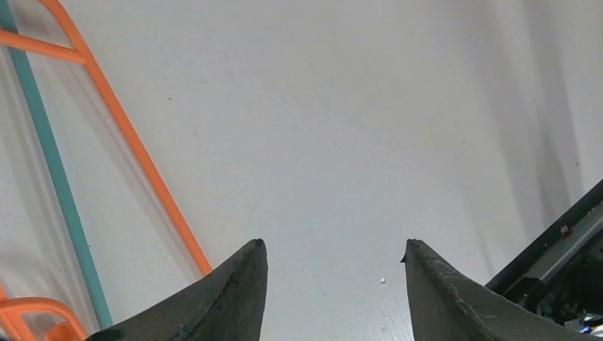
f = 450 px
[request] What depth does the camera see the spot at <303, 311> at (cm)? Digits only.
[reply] 31.6
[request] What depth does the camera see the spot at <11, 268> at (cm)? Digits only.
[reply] 23.4
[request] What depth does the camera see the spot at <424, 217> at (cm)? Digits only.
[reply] 37.9
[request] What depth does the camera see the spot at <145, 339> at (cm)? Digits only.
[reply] 7.2
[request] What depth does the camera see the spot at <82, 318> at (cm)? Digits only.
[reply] 24.8
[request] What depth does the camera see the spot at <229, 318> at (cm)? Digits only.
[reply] 9.6
